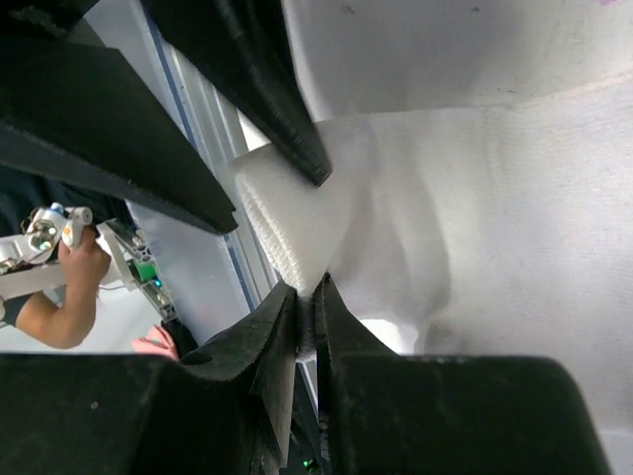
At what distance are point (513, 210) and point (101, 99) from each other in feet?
0.38

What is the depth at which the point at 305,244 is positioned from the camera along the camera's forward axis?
4.94 inches

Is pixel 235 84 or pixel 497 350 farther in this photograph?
pixel 497 350

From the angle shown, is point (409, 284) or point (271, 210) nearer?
point (271, 210)

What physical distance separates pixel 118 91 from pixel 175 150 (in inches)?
0.86

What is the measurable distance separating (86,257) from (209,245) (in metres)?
0.68

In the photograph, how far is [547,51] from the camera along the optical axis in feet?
0.29

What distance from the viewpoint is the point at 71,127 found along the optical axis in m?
0.09

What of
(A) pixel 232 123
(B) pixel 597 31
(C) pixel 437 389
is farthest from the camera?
(A) pixel 232 123

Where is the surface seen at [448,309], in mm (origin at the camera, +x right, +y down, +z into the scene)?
(48, 26, 147)

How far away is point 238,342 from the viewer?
0.283ft

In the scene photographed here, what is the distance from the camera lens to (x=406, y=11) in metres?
0.11

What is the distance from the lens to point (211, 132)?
0.869 ft

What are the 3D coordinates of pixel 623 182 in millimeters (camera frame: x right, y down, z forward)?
(67, -12, 87)

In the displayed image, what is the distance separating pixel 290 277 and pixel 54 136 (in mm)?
69

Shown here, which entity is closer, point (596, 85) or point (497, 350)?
point (596, 85)

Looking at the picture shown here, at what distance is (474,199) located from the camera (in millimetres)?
120

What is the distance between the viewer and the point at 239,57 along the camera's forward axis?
3.20 inches

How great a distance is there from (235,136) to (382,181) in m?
0.13

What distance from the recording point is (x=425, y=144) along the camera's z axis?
0.12 meters

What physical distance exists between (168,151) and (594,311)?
126 millimetres

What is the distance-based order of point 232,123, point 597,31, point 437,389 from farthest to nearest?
point 232,123 → point 597,31 → point 437,389

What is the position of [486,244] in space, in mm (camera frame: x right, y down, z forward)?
(52, 2, 123)
